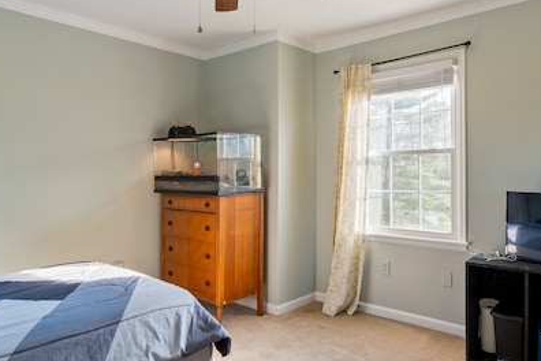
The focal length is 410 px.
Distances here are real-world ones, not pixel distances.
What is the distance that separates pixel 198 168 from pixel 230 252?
0.81 metres

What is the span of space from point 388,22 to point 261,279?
2470 millimetres

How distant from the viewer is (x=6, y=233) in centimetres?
328

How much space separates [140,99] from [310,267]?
224 centimetres

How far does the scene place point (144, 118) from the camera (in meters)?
3.99

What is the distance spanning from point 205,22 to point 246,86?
692mm

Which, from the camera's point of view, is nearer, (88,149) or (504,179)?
(504,179)

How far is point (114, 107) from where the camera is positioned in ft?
12.5

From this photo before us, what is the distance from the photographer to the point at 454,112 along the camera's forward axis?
2962mm

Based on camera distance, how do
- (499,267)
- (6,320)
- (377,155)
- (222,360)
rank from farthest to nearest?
(377,155) > (222,360) > (499,267) > (6,320)

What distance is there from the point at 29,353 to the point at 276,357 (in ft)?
5.55

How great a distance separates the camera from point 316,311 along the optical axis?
3.68m

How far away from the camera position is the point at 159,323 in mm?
1823

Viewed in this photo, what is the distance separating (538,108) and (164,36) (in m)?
3.24

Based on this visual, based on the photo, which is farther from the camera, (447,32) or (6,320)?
(447,32)

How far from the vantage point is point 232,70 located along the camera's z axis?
4.09 metres

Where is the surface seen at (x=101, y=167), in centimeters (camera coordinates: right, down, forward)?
(-140, -11, 373)

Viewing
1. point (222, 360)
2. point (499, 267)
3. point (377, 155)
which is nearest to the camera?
point (499, 267)

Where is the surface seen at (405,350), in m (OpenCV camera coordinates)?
(0.95, 1.20, 2.78)

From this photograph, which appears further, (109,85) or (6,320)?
(109,85)

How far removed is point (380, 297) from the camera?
3.46 m

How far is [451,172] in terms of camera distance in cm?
299

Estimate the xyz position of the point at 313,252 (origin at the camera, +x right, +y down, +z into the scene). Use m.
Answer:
(0.44, 0.70, 3.95)
